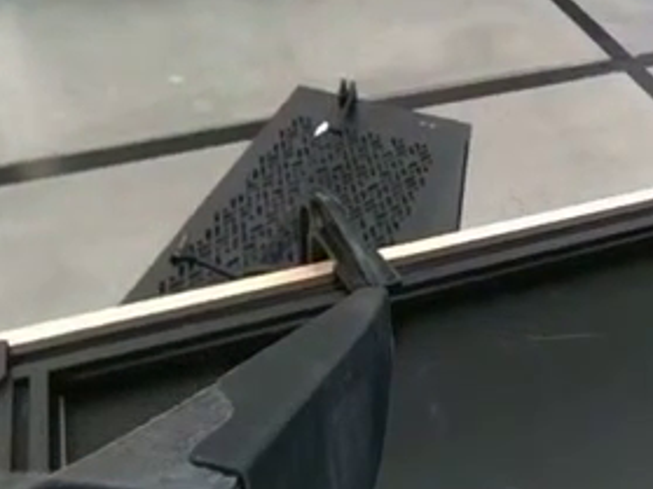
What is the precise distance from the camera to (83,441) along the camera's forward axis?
355mm

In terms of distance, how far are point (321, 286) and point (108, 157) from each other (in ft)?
5.48

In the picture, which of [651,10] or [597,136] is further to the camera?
[651,10]

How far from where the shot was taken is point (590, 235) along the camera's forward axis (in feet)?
1.37

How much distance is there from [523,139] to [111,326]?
66.69 inches

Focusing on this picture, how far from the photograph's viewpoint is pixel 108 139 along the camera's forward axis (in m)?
2.02

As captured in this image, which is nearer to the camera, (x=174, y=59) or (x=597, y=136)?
(x=597, y=136)

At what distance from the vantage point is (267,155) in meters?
0.94

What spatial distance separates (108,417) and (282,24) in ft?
7.27

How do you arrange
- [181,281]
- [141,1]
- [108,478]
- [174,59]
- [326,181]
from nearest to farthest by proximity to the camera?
1. [108,478]
2. [181,281]
3. [326,181]
4. [174,59]
5. [141,1]

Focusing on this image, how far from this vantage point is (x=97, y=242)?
1.76 meters

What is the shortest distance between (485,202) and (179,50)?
3.606 ft

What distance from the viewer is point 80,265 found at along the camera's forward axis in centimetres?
170.8

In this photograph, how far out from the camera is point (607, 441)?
1.111 ft

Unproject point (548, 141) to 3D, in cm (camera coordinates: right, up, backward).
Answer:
(58.3, 27.0, -192.0)

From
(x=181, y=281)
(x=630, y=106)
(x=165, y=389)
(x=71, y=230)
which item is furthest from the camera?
(x=630, y=106)

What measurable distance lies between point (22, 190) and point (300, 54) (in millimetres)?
852

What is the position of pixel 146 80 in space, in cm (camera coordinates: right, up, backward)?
(-48.3, 45.6, -221.1)

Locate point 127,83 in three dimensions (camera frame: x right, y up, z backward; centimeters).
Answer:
(-53.2, 44.9, -221.4)

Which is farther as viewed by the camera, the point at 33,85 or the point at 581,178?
the point at 33,85

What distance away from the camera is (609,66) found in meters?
2.20

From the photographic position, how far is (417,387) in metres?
0.37

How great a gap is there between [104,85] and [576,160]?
4.253ft
